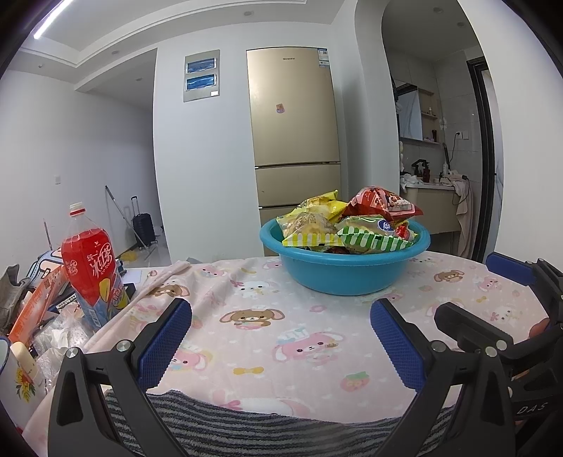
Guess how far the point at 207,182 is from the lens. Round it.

6 ft.

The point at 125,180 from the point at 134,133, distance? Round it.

Roughly 3 ft in a straight line.

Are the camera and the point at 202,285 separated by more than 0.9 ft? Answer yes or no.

Yes

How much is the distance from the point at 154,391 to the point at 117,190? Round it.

They're about 11 ft apart.

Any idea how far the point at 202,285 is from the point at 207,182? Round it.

~5 ft

